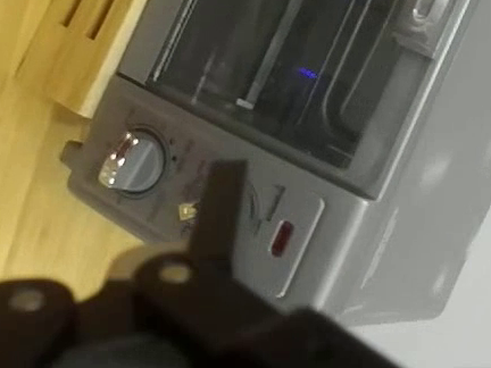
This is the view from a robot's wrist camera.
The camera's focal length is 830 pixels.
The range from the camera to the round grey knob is 483 mm.
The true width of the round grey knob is 33 mm.
